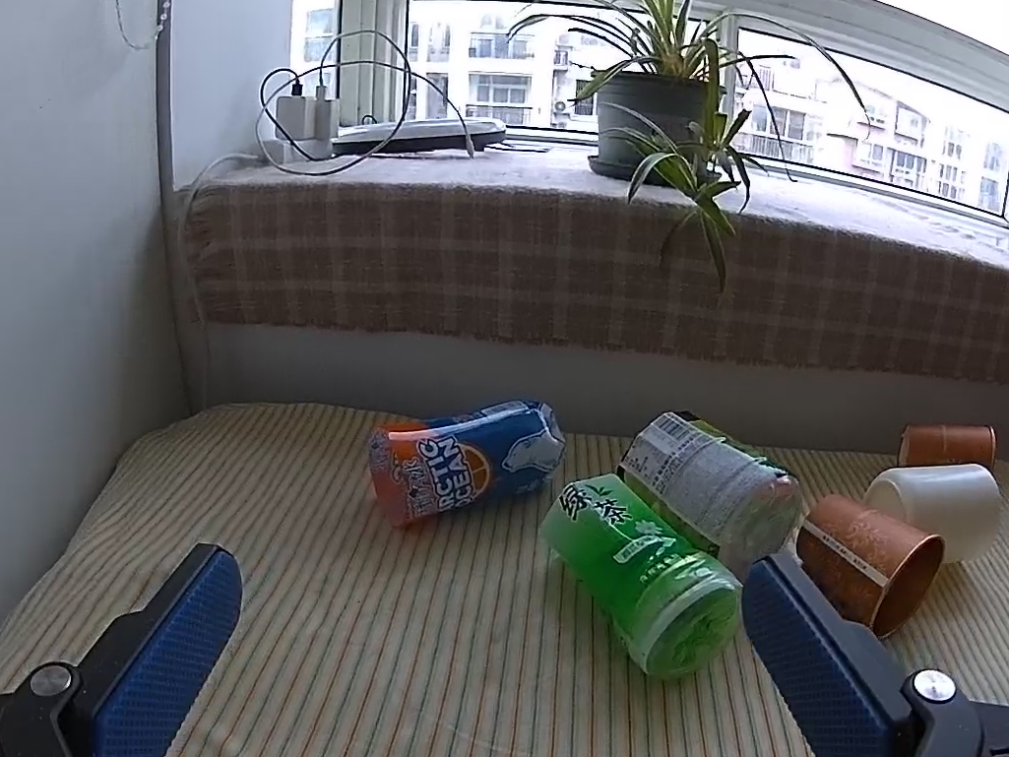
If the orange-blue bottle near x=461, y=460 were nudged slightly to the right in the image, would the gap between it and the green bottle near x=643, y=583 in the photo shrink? yes
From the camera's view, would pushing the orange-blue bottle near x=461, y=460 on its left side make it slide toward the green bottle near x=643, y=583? yes
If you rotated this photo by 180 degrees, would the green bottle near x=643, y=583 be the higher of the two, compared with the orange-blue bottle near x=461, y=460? yes
